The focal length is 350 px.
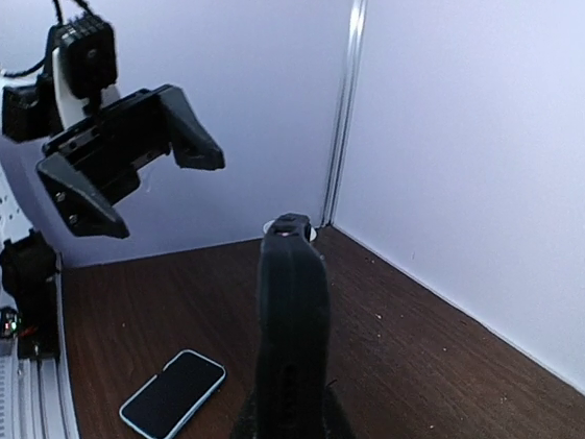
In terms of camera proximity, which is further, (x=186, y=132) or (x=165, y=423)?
(x=165, y=423)

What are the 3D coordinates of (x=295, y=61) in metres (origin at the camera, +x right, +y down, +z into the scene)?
(0.008, -0.382, 0.796)

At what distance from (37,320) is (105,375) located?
16.0 centimetres

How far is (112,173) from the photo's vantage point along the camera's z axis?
251 mm

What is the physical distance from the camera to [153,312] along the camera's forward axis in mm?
557

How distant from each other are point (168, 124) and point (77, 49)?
97 mm

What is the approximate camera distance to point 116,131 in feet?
0.762

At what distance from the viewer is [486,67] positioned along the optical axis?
23.26 inches

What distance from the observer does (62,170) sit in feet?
0.630

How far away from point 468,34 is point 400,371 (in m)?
0.661

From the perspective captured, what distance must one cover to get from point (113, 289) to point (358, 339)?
44.9 centimetres

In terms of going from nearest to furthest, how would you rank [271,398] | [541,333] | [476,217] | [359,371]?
[271,398]
[359,371]
[541,333]
[476,217]

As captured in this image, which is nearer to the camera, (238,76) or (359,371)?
(359,371)

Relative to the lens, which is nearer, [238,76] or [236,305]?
[236,305]

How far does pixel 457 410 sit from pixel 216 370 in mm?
355

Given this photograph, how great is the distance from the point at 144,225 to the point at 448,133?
0.694 meters

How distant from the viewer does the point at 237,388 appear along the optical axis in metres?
0.442

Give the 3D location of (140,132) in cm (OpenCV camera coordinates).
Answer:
(-11.8, -6.7, 25.3)

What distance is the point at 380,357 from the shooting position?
0.530 meters

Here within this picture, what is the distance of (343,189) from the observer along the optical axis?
984 millimetres

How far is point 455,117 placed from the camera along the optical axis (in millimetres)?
672

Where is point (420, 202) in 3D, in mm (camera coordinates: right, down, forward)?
(292, -37, 772)

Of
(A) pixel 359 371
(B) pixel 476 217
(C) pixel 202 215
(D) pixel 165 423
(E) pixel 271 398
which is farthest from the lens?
(C) pixel 202 215
